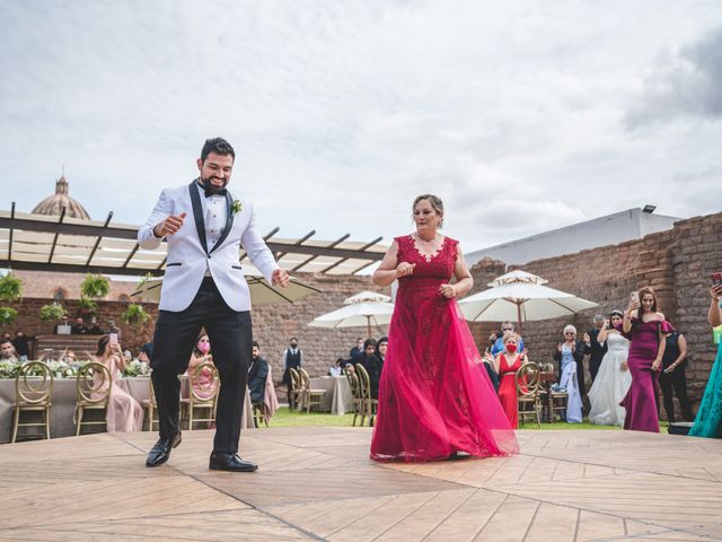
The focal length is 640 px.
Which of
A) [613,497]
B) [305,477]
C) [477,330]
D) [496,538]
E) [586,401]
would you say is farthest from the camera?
[477,330]

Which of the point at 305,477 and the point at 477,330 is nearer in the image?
the point at 305,477

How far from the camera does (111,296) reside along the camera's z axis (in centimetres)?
3934

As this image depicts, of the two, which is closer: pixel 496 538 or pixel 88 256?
pixel 496 538

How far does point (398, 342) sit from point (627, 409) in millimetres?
3930

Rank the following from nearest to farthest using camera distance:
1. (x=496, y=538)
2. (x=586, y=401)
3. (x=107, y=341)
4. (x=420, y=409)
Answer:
(x=496, y=538) → (x=420, y=409) → (x=107, y=341) → (x=586, y=401)

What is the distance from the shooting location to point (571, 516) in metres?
1.96

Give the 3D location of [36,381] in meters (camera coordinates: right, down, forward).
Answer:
(-3.61, 1.22, 7.10)

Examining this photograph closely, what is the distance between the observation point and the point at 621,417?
9758mm

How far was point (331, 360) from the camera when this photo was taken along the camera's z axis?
19734 millimetres

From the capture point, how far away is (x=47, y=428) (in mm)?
6750

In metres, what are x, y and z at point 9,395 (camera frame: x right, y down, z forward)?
(-3.79, 1.34, 6.88)

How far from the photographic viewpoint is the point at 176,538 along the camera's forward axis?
5.64 feet

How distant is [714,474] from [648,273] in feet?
28.0

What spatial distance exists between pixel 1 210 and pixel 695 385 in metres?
13.4

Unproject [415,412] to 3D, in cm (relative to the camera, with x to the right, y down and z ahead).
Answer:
(31, 80, 362)

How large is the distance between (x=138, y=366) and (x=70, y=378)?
1.06m

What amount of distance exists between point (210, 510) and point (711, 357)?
31.0 ft

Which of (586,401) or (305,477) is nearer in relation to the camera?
(305,477)

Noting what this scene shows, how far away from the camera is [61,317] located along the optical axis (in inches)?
642

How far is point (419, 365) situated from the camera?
3793 millimetres

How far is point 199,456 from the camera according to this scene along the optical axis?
363 cm

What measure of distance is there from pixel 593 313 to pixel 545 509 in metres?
11.7
